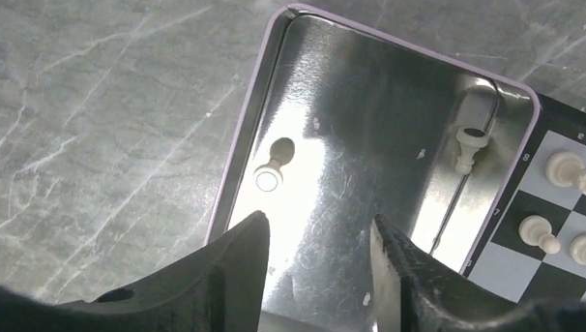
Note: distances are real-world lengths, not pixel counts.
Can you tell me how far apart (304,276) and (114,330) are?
20.4 cm

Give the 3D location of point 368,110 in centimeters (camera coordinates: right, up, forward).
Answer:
(4.0, 2.8, 21.3)

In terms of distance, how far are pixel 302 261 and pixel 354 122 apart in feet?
0.283

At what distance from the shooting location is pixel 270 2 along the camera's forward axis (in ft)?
0.683

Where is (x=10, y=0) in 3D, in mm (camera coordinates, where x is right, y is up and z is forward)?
(-141, 83, 224)

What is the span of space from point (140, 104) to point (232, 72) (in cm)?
5.3

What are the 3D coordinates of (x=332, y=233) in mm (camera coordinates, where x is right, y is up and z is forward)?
(23, -38, 235)

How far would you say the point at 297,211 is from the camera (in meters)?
0.233

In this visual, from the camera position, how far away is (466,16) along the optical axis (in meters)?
0.199

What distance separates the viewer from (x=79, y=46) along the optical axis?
226 millimetres

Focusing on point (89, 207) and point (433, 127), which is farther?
point (89, 207)

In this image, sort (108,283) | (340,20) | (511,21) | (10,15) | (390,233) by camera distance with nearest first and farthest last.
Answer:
(390,233) < (340,20) < (511,21) < (10,15) < (108,283)

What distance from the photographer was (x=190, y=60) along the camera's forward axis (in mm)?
221

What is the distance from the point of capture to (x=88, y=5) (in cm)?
22.0

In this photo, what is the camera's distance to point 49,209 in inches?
9.99

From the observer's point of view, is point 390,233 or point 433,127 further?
point 433,127

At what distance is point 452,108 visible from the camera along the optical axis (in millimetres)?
208

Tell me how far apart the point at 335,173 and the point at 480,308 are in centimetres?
16.1

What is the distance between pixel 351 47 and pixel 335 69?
1.3 cm

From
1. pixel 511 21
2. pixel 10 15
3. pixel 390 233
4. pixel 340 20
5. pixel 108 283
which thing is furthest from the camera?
pixel 108 283

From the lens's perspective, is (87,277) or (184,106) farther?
(87,277)

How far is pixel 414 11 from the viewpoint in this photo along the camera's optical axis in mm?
201

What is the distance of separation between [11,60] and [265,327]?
0.202m
